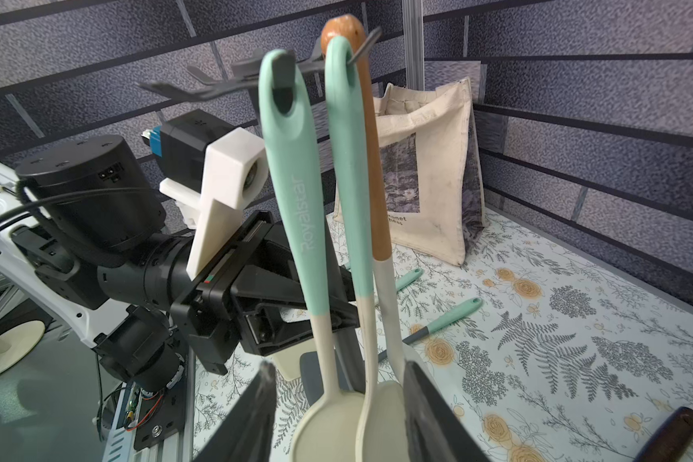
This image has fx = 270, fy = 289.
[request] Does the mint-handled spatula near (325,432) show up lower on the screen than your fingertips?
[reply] Yes.
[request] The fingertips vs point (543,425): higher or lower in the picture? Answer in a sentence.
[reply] The fingertips are higher in the picture.
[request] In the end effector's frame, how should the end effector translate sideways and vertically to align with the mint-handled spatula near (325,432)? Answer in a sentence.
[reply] Aligning the claw with the mint-handled spatula near (325,432) in the end effector's frame takes 1.0 cm to the left and 15.2 cm down.
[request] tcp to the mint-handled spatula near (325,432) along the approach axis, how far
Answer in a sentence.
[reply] The mint-handled spatula near (325,432) lies ahead of the gripper tips, along the gripper axis, by 6.2 cm.
